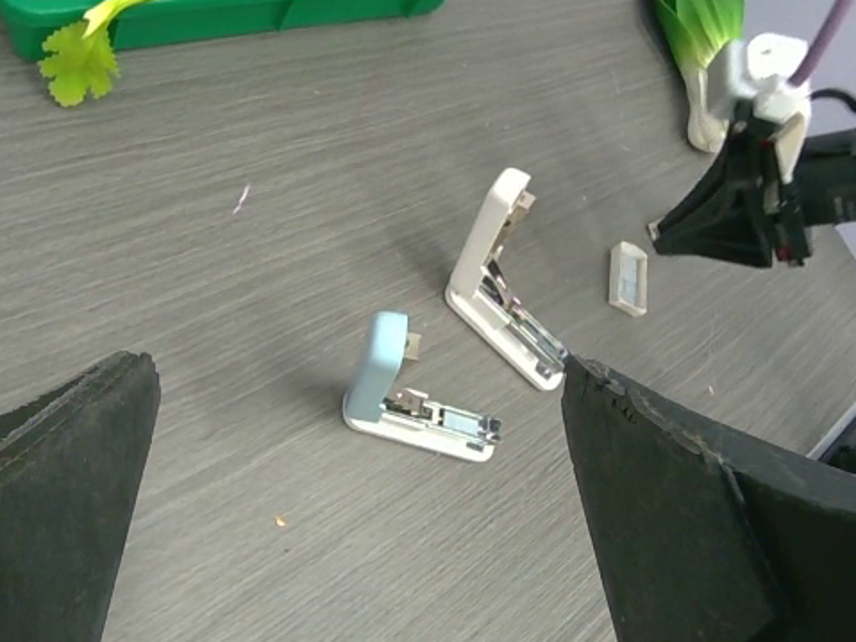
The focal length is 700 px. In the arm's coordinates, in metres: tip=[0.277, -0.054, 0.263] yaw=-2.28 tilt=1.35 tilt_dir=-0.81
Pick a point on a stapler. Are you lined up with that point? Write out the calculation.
Stapler: pixel (404, 415)
Spot straight below the gripper: (148, 518)
Gap right in the picture ≈ 0.135 m
Gap up in the picture ≈ 0.063 m
Picture right, in the arm's axes = (cos(yaw), sin(yaw)) = (cos(-2.28), sin(-2.28)) = (-0.651, -0.759)
Picture up, in the arm's axes = (-sin(yaw), cos(yaw)) = (0.759, -0.651)
Move = gap right * picture right + gap up * picture up = 0.135 * (-0.651, -0.759) + 0.063 * (0.759, -0.651) = (-0.040, -0.143) m
Target = tip + move = (0.277, -0.054) + (-0.040, -0.143) = (0.237, -0.197) m
Length of the move = sqrt((-0.040)^2 + (-0.143)^2) = 0.148 m
Lined up (within 0.02 m)? 0.148 >= 0.02, so no
